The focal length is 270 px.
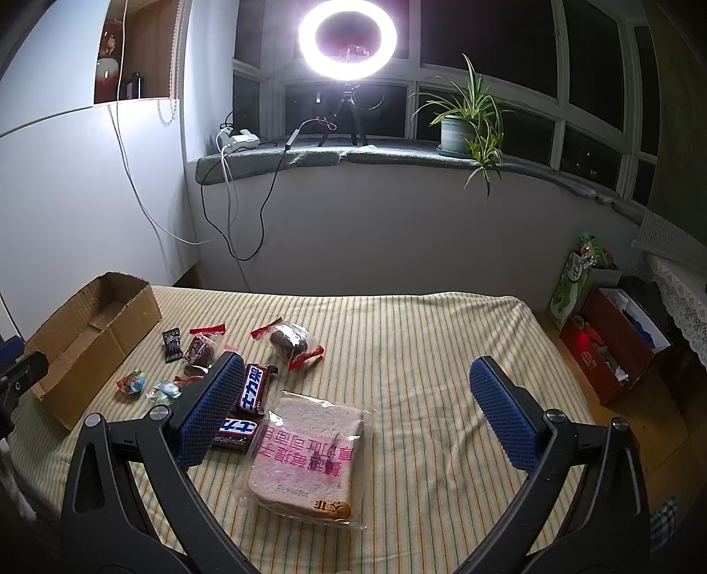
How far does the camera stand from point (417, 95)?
1.090m

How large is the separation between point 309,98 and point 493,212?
112.5cm

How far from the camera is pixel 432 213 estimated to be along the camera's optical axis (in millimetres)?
656

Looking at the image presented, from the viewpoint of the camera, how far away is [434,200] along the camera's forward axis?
2.095 feet

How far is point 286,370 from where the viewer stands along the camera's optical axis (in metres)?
0.292

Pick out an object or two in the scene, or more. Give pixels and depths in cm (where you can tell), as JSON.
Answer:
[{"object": "lit ring light", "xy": [348, 37]}, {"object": "bagged bread slice", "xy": [305, 459], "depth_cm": 17.0}, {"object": "potted plant", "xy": [462, 128], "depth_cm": 57.5}, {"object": "bagged brown cake", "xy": [290, 340], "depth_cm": 29.1}]

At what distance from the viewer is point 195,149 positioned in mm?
647

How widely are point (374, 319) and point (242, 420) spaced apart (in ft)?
0.710

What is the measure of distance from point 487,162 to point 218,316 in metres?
0.562

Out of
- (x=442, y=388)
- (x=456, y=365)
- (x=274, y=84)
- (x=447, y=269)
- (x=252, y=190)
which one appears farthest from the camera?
(x=274, y=84)

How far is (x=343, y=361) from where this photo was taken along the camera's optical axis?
0.999 ft

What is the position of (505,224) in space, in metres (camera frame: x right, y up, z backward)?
(0.405, 0.149, -0.649)

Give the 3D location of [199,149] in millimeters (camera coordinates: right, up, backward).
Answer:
(-481, 400, -667)

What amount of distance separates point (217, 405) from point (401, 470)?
186 millimetres

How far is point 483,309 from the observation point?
0.378 meters

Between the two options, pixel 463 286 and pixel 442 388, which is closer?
pixel 442 388

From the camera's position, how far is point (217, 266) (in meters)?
0.777

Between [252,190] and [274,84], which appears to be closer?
[252,190]
